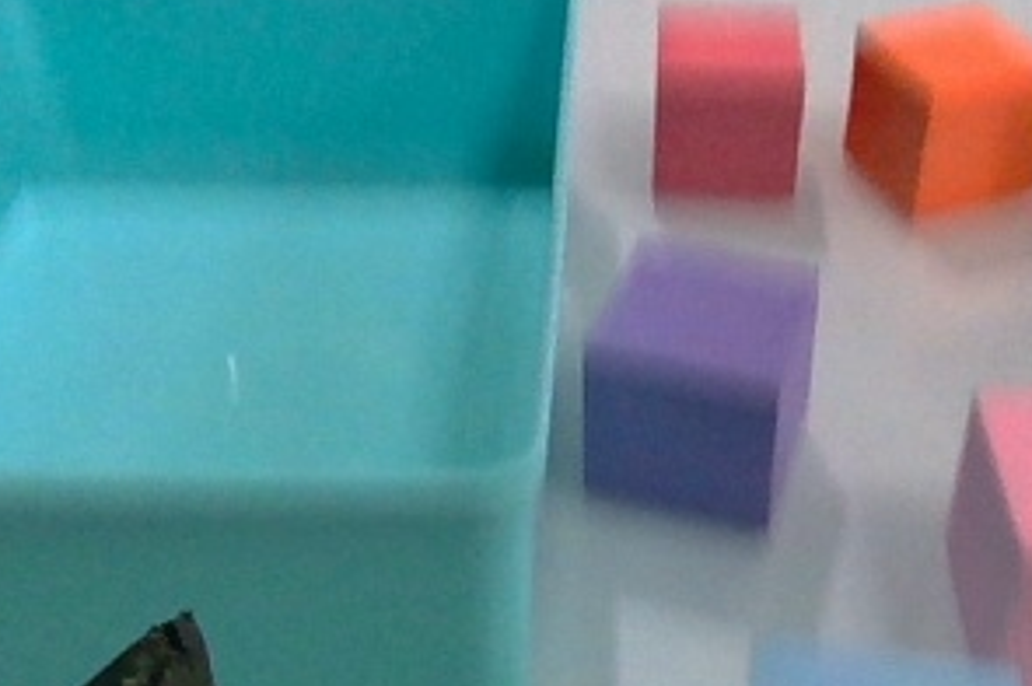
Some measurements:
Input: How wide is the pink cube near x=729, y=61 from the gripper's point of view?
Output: 5.6 centimeters.
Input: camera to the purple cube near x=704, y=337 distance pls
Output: 40.3 centimeters.
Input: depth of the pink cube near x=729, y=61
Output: 54.7 centimeters.
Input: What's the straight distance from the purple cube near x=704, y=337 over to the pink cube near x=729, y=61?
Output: 18.0 centimeters.
